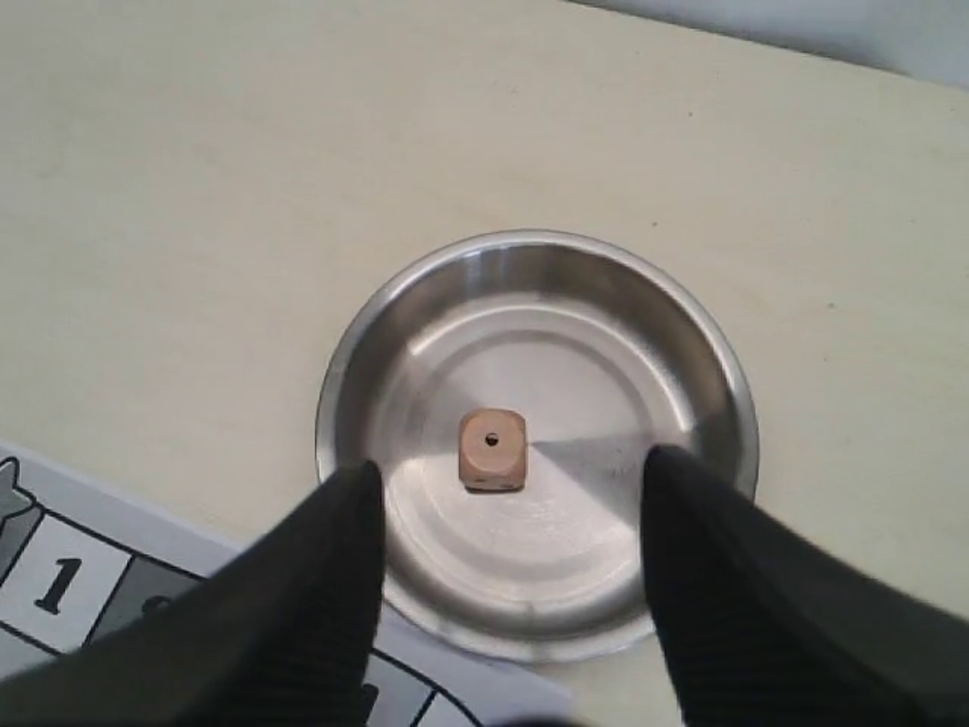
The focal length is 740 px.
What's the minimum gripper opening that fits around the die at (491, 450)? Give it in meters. Around 0.027 meters across.
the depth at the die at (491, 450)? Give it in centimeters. It's 30.8 centimeters away.
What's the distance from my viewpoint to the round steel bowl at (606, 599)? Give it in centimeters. Approximately 31.2 centimeters.
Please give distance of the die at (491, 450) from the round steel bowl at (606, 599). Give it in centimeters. Approximately 7.8 centimeters.
